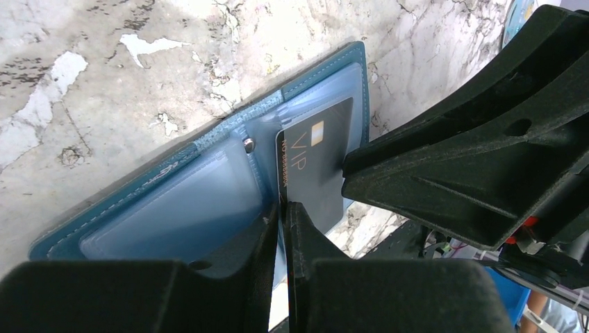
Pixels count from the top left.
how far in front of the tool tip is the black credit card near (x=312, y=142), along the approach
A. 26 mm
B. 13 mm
A. 26 mm
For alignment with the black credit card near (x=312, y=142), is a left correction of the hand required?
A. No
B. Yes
A. No
